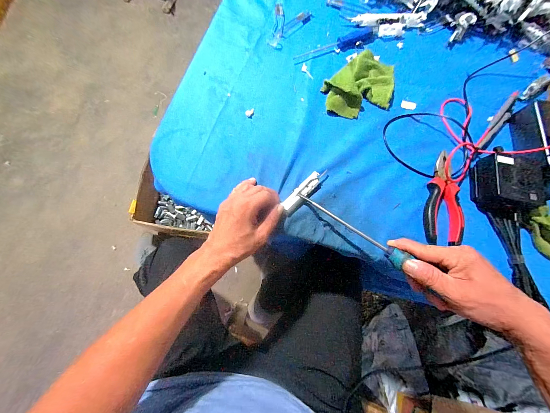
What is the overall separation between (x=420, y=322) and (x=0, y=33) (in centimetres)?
237.5

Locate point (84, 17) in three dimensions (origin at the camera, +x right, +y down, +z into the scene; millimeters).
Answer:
(-1049, -1042, 1282)

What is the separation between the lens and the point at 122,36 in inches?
48.54

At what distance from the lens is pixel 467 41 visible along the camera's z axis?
0.49 m

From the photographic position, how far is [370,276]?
0.94m

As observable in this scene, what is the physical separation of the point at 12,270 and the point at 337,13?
1.34 meters

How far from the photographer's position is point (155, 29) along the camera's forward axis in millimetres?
1260

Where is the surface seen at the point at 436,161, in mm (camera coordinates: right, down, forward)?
(273, -75, 394)

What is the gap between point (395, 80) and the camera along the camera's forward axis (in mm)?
450

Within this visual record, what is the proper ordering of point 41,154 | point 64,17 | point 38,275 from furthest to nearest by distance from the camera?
point 64,17
point 41,154
point 38,275

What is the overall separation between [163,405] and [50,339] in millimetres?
843

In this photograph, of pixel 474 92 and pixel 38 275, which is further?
pixel 38 275

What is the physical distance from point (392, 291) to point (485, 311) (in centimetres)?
75.0

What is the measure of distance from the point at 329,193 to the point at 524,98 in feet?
1.43

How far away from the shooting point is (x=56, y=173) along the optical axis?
3.308 feet

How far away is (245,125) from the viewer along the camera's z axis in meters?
0.41

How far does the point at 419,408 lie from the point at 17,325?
136.4 cm

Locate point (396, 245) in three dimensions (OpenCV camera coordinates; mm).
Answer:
(157, 50, 301)

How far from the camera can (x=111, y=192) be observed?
1.01m

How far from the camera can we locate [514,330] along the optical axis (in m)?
0.23

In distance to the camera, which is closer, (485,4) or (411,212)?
(411,212)

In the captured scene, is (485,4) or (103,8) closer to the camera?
(485,4)

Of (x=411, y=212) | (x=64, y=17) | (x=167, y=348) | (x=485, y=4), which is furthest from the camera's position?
(x=64, y=17)
